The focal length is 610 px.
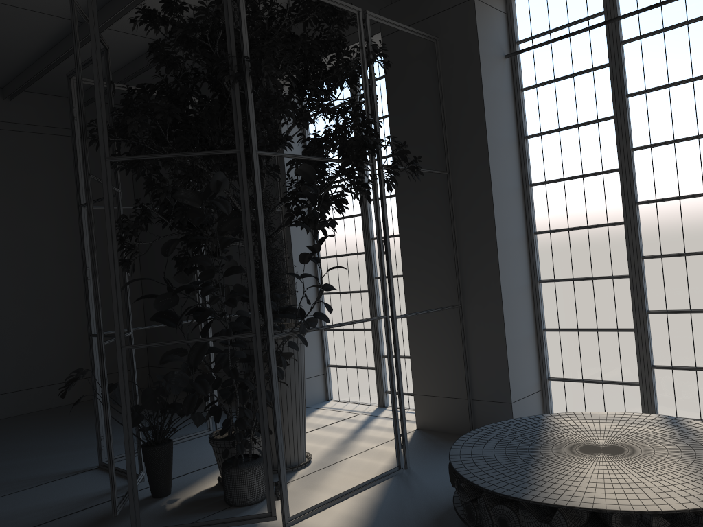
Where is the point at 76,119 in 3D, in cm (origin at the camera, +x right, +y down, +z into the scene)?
(-240, -126, 532)

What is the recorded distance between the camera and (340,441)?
5.36 metres

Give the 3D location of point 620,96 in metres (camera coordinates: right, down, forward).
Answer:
(2.08, -1.30, 4.72)

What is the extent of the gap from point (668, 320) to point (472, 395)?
1625 mm

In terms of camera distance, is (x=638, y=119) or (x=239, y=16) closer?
(x=239, y=16)

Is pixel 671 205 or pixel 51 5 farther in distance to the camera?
pixel 51 5

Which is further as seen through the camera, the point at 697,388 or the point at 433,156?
the point at 433,156

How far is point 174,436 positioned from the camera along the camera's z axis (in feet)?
19.9

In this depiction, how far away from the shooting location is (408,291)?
5556 millimetres

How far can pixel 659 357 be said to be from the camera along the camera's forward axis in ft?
15.3

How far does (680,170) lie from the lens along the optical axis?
4.49m

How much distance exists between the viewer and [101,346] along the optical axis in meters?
3.89

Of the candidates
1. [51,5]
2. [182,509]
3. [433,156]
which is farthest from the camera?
[51,5]

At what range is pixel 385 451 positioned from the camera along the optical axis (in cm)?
495

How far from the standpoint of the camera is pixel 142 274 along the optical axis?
30.5 ft

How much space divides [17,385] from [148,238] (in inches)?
104

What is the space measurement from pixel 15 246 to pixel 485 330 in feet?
20.9

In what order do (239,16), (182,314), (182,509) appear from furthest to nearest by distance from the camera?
(182,314)
(182,509)
(239,16)

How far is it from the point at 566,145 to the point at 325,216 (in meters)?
2.17

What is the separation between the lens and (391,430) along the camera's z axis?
5575 mm

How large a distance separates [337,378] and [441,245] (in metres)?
2.49

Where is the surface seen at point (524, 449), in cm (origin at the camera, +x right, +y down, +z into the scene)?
(100, 108, 352)

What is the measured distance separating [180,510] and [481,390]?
252 centimetres
